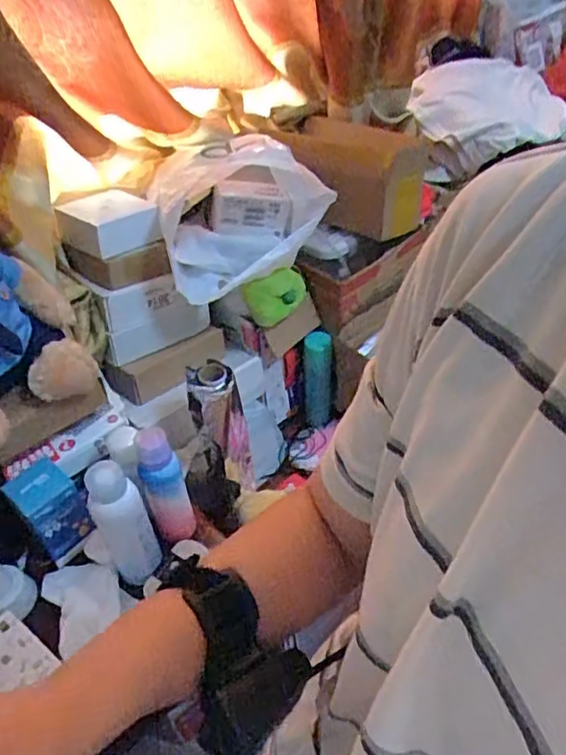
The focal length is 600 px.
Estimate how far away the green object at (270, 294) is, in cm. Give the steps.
Opposite edges: (247, 309), (305, 284)
Actual size ≈ 8.7 cm
Apparent size = √((305 − 247)² + (309 − 284)²) = 63 px
Distance from the camera = focal length × actual size / apparent size = 600 × 8.7 / 63 = 82.9 cm
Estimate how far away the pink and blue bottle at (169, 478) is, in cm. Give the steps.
Opposite edges: (146, 428), (179, 542)
Actual size ≈ 12.8 cm
Apparent size = √((179 − 146)² + (542 − 428)²) = 119 px
Distance from the camera = focal length × actual size / apparent size = 600 × 12.8 / 119 = 64.5 cm
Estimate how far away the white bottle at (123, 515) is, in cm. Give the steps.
Opposite edges: (96, 463), (148, 578)
Actual size ≈ 12.7 cm
Apparent size = √((148 − 96)² + (578 − 463)²) = 126 px
Distance from the camera = focal length × actual size / apparent size = 600 × 12.7 / 126 = 60.5 cm
